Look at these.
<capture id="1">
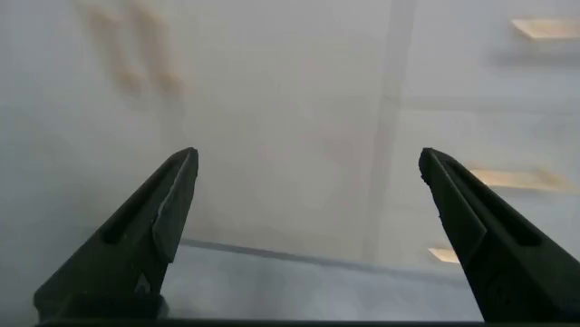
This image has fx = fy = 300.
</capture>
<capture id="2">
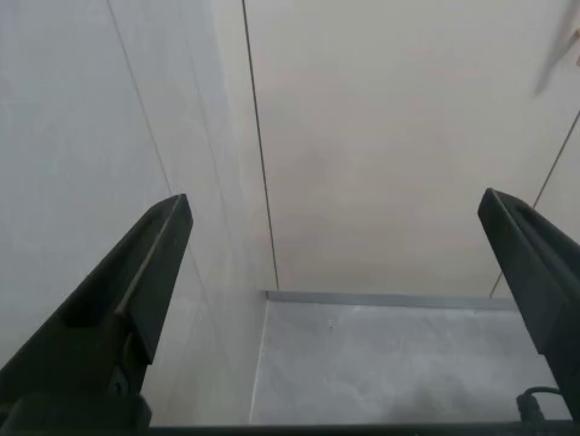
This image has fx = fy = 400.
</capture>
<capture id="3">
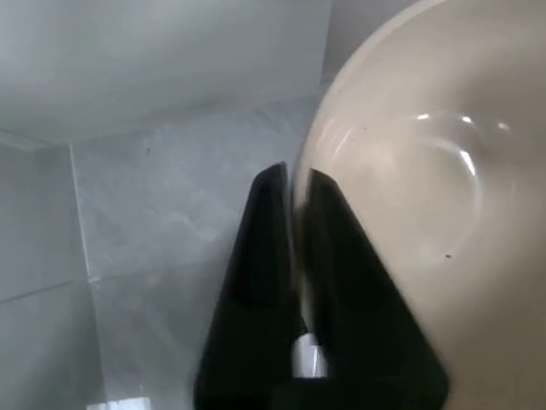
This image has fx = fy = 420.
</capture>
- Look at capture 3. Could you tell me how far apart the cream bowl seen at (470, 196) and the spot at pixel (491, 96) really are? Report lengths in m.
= 0.041
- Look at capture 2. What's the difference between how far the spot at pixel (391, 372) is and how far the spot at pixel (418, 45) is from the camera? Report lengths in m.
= 0.330
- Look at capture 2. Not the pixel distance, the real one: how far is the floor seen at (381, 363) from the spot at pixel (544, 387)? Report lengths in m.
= 0.311
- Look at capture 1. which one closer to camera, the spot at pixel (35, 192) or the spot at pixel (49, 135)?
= spot at pixel (49, 135)
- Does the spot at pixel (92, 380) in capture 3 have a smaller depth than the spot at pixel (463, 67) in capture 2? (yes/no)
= no
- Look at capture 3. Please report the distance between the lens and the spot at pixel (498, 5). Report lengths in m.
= 0.130
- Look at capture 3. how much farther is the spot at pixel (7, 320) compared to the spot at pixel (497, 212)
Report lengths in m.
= 0.346
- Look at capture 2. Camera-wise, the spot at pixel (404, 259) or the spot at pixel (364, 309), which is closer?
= spot at pixel (404, 259)
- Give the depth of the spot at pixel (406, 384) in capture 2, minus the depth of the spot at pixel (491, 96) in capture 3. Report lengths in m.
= 0.575
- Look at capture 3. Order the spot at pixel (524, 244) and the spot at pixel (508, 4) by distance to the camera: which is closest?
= spot at pixel (508, 4)
